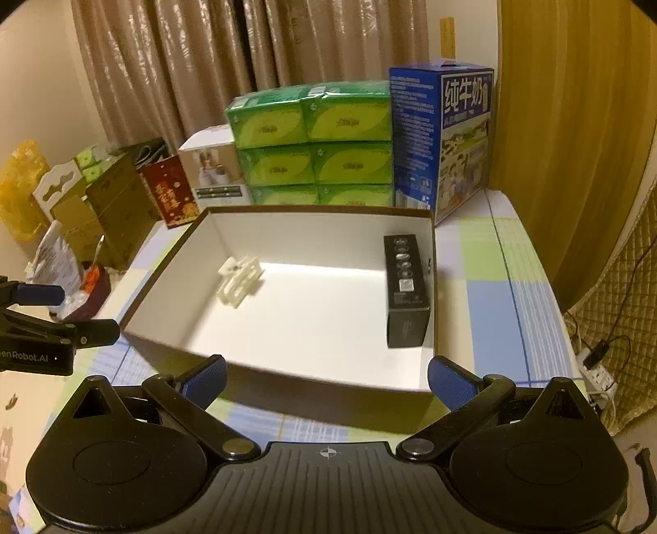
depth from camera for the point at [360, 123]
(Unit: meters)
0.423 m

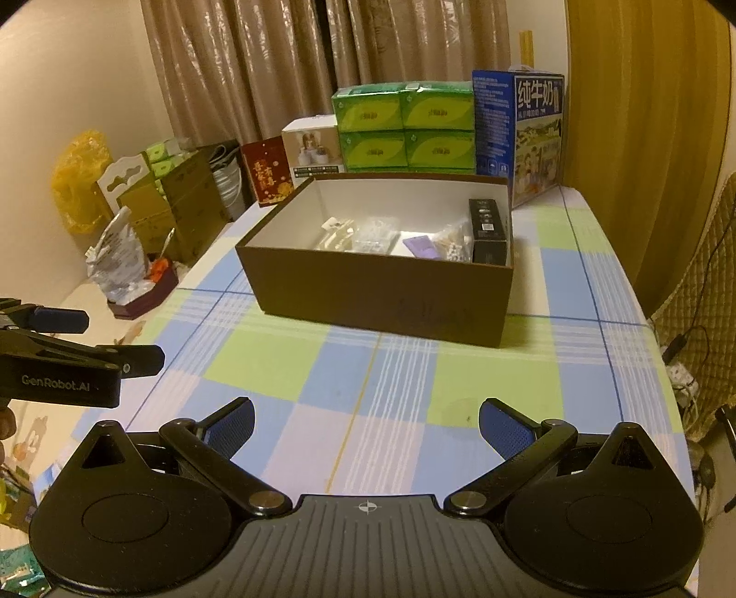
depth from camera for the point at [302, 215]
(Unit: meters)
0.567 m

